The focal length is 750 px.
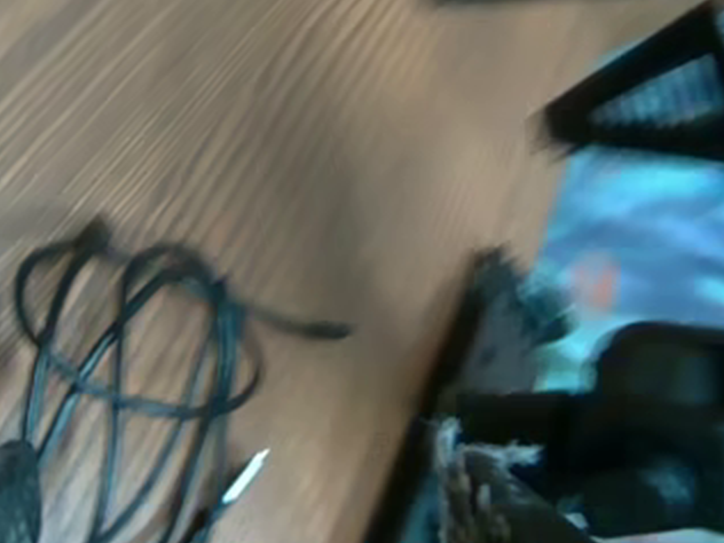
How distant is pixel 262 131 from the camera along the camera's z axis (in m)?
0.400

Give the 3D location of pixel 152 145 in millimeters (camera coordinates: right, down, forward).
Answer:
(-99, -60, 341)

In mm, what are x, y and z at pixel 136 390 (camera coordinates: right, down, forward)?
(-97, 51, 312)

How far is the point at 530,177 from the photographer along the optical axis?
0.627m

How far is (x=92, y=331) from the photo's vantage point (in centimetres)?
30.1

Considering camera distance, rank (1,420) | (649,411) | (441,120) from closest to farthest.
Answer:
(1,420) < (649,411) < (441,120)

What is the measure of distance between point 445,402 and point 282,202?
0.150 m

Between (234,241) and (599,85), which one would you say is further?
(234,241)

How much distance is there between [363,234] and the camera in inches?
17.62

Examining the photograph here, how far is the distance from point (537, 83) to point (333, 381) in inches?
15.24

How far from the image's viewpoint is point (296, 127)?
0.423 metres

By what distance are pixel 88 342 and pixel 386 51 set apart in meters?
0.303

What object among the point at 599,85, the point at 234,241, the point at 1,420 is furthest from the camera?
the point at 234,241

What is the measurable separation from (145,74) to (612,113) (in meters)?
0.209

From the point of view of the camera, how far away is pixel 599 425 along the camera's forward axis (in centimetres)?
34.4

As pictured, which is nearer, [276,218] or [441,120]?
[276,218]

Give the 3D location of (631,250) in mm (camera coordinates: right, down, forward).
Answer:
(348, -29, 1035)

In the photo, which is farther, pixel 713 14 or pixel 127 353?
pixel 127 353

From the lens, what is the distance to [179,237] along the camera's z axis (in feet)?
1.129

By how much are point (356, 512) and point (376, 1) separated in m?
0.331

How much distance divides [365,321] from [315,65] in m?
0.156

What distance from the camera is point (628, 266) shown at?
105.5 cm

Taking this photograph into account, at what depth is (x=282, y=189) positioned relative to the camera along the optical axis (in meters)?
0.403
